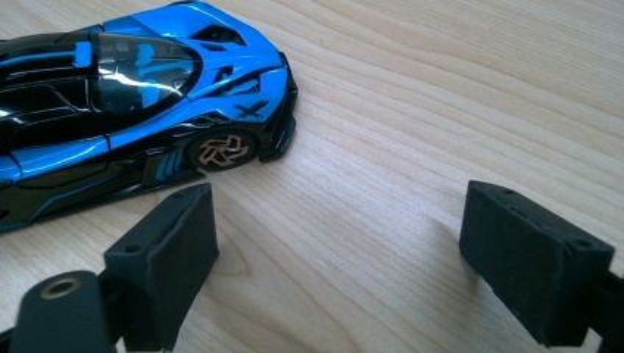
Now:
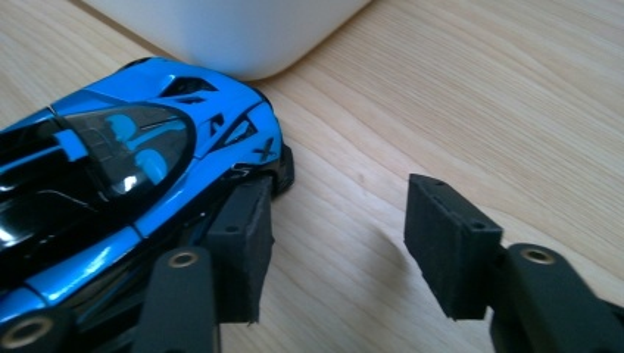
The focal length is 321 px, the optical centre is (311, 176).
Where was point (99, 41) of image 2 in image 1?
out of view
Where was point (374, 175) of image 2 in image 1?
[333, 39]
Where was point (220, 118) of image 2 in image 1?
moved
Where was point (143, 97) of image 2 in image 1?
moved
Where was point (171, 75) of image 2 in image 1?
moved
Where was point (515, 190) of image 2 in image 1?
[456, 38]
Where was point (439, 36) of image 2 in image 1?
out of view
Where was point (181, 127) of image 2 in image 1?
moved
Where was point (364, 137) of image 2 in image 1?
[324, 15]
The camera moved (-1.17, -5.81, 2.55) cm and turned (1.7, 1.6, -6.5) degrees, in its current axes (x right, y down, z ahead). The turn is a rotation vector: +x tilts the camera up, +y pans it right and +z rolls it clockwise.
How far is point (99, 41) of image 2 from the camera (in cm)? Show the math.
Same point in image 1: out of view, so can't triangulate
Depth by eye ≈ 15.4 cm
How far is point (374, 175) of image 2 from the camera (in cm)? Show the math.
Same point in image 1: (333, 39)
Lens distortion: small
With the camera's turn undone = (333, 39) rotated by (-1.7, -1.6, 6.5) degrees = (338, 53)
Parallax in y = 53 - 175 = -122 px
Pixels from centre = 53 - 176 = -123 px
Depth = (focal length × move down - pixels from centre × move ahead) / parallax = (321 × (-5.81) - (-123) × 2.55) / (-122) = (-1865.01 - (-313.65)) / (-122) = -1551.36 / (-122) = 12.7 cm
